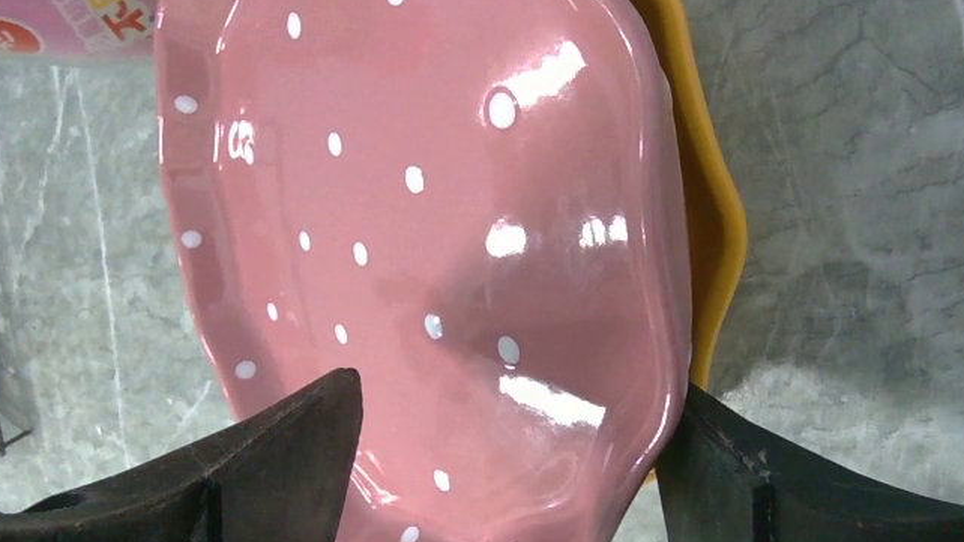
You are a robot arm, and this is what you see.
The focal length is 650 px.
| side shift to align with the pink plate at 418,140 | 2 centimeters left. |
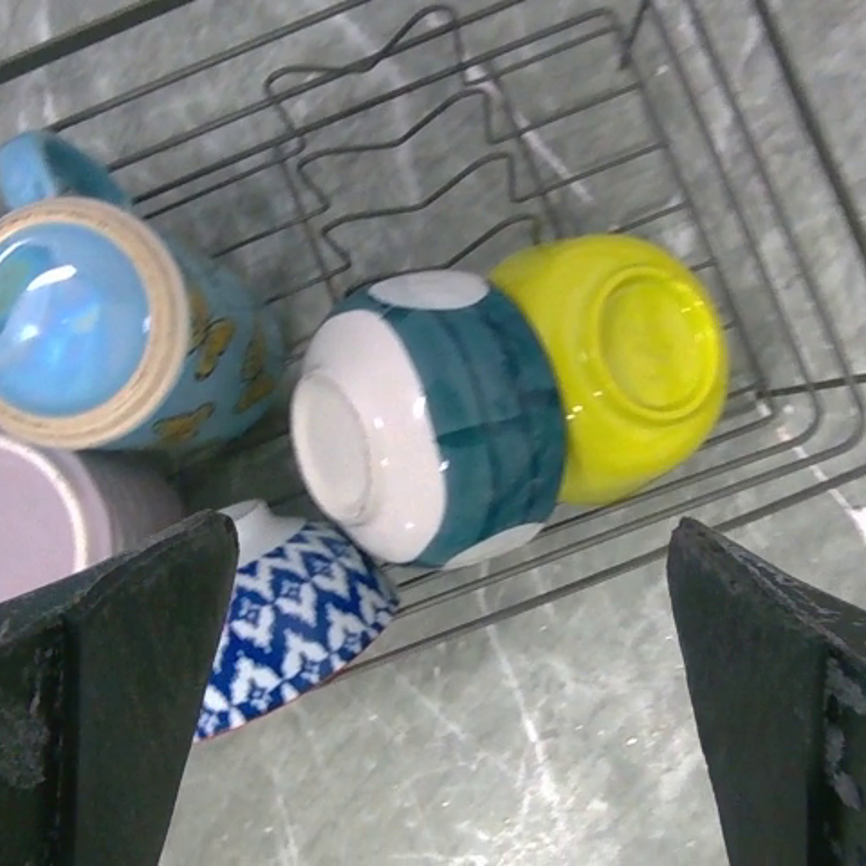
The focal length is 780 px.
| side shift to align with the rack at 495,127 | 1 centimeter right. |
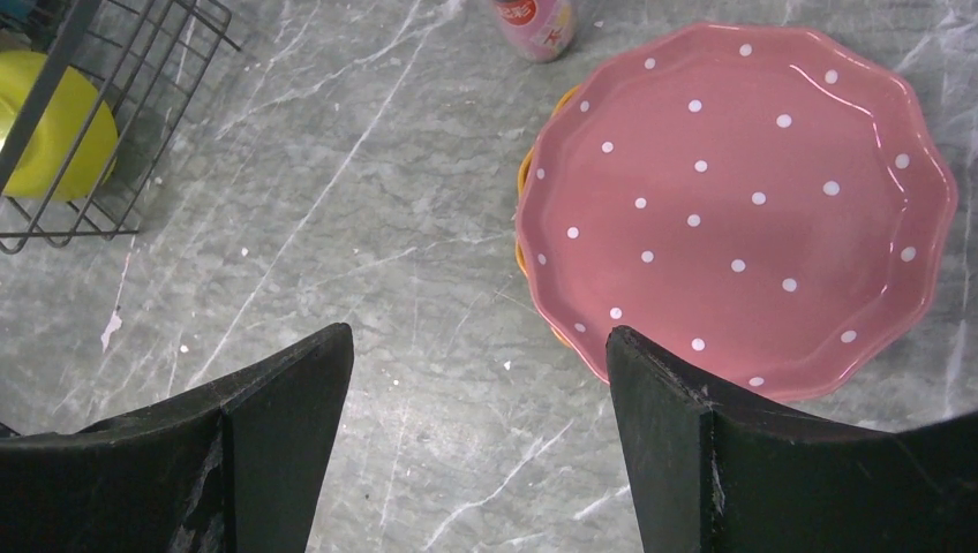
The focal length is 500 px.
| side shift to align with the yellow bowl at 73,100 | 31 centimeters left. |
